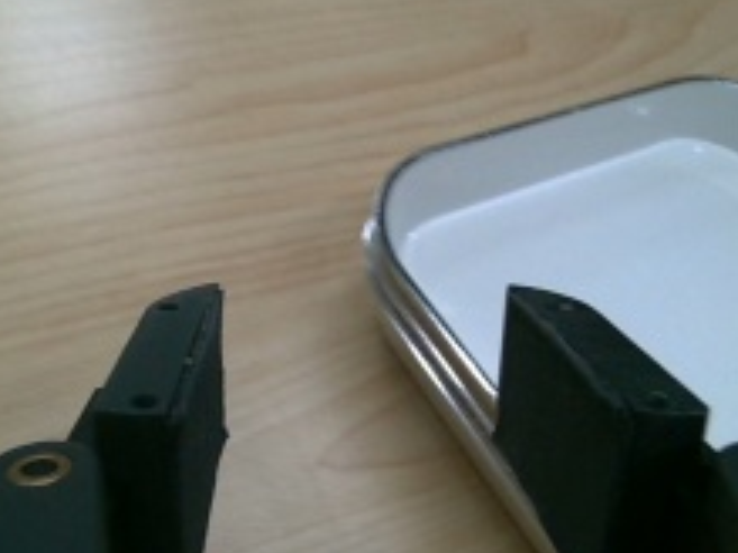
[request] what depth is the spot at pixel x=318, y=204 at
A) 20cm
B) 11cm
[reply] A) 20cm
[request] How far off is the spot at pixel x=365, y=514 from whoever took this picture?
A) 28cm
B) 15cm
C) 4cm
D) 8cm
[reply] B) 15cm
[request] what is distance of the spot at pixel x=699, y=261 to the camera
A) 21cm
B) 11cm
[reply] A) 21cm
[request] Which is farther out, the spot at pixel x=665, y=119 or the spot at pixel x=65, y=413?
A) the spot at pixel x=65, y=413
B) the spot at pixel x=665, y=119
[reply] B) the spot at pixel x=665, y=119
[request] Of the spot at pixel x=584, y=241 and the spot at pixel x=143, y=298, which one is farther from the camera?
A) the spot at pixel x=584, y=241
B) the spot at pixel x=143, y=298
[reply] A) the spot at pixel x=584, y=241
